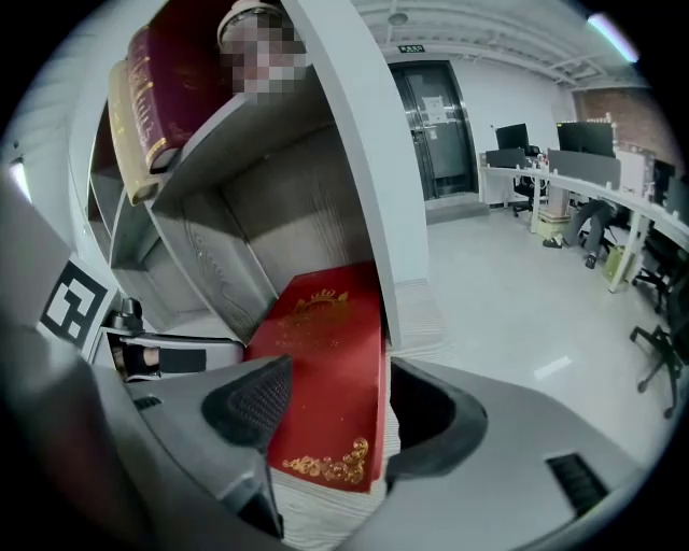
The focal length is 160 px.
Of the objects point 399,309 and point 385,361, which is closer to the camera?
point 385,361

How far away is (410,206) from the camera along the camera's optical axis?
0.226 m

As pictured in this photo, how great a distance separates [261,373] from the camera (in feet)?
0.231

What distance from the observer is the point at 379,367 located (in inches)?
4.76

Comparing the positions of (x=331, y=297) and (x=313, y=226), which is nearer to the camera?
(x=331, y=297)

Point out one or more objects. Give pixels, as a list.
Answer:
- dark-framed double door (437, 129)

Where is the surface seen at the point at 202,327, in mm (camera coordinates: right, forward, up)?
(-379, 353, -137)

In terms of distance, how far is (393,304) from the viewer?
0.146m

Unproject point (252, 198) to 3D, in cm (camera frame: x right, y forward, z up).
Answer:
(-15.6, 24.5, 13.7)

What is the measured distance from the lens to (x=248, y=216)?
265mm

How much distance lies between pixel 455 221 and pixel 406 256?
2352 millimetres

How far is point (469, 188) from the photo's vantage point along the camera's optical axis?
209.8 cm

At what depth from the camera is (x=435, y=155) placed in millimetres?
1996

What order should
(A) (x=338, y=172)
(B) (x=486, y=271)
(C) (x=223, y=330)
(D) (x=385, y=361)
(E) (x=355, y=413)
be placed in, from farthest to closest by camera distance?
(B) (x=486, y=271)
(C) (x=223, y=330)
(A) (x=338, y=172)
(D) (x=385, y=361)
(E) (x=355, y=413)

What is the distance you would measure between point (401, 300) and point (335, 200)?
0.185m

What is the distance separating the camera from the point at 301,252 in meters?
0.289

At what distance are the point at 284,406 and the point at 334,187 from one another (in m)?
0.255

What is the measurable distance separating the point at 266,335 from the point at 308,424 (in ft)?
0.399
